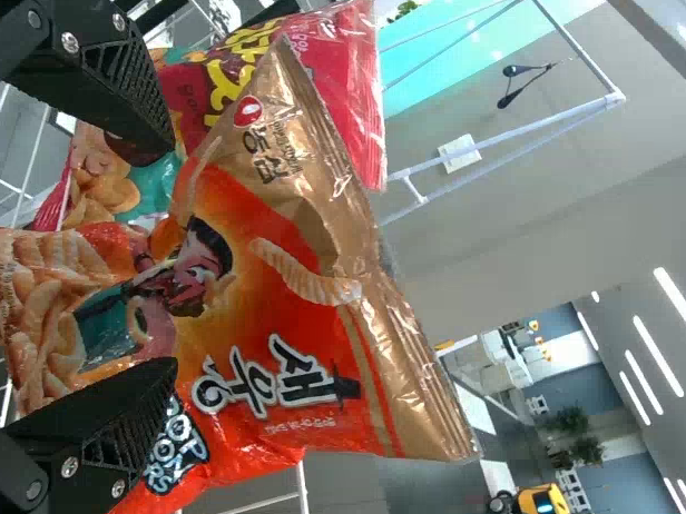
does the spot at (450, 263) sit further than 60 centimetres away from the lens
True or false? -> True
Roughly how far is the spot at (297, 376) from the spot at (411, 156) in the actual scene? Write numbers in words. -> One hundred forty-nine centimetres
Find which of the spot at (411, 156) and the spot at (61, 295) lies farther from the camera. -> The spot at (411, 156)
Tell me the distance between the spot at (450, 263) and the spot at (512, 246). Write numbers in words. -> Nineteen centimetres
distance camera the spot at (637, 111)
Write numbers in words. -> One hundred twenty-four centimetres
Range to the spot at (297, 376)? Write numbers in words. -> Seventeen centimetres
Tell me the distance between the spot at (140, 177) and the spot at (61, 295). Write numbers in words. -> Ten centimetres
